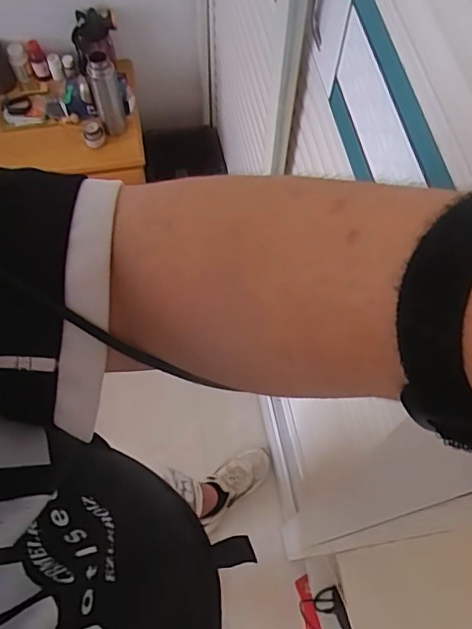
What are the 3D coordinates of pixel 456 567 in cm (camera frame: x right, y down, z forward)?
(36.5, 42.0, 90.0)

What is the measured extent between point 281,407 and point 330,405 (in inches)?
6.25

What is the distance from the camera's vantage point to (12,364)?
10.22 inches

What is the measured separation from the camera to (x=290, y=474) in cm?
148.4

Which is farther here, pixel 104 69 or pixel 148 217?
pixel 104 69

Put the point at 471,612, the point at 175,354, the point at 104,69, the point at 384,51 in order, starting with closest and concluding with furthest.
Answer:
1. the point at 175,354
2. the point at 384,51
3. the point at 471,612
4. the point at 104,69

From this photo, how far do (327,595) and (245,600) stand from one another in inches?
14.89

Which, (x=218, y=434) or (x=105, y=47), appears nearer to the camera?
(x=105, y=47)

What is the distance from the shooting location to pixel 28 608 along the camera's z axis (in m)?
0.289

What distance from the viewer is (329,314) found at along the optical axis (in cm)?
17.6

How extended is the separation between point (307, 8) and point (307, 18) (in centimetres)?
1.9

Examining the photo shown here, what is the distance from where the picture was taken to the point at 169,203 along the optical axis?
0.250 meters

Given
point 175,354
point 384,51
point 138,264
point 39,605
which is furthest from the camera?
point 384,51

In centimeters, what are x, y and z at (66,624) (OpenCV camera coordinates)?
(-9.8, 17.9, 30.8)

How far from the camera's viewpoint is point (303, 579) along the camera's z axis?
1.340m

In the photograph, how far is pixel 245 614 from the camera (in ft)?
4.544

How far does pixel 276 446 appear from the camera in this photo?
154.9 centimetres

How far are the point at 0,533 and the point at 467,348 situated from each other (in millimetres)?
243

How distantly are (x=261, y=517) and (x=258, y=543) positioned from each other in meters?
0.065

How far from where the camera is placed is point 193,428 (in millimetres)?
1632

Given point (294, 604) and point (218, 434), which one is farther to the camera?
point (218, 434)

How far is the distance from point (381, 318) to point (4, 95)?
1636mm

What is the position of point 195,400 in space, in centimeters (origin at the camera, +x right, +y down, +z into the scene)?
(-12.1, 25.9, 162.7)
